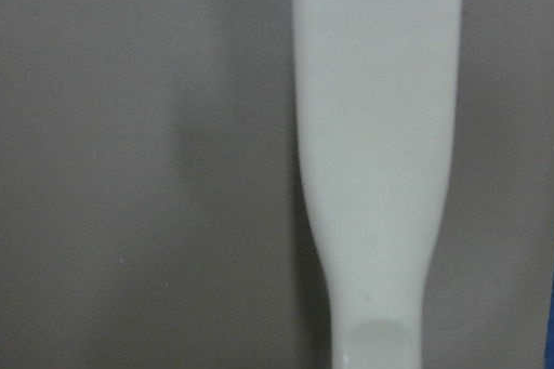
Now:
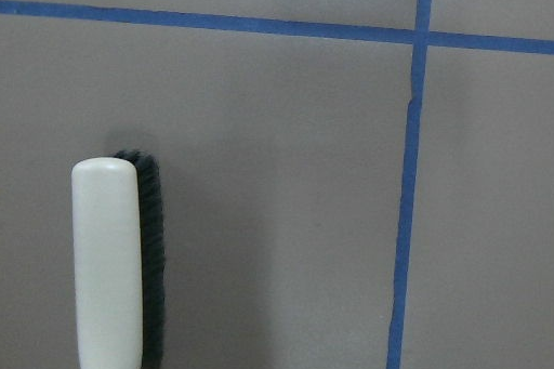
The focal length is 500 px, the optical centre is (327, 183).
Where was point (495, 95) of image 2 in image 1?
out of view
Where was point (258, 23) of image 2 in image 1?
out of view
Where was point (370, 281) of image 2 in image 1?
[540, 96]
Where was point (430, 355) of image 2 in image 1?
out of view
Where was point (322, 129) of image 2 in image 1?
out of view
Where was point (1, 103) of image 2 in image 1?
out of view
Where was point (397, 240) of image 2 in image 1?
out of view
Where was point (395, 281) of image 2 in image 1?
out of view
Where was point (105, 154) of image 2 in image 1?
out of view
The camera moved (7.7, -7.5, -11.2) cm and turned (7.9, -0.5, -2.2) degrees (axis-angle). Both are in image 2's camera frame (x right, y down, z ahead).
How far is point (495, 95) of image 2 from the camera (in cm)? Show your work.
Same point in image 1: out of view, so can't triangulate
Estimated depth: about 35.6 cm
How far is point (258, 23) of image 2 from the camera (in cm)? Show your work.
Same point in image 1: out of view, so can't triangulate
Estimated depth: about 35.3 cm
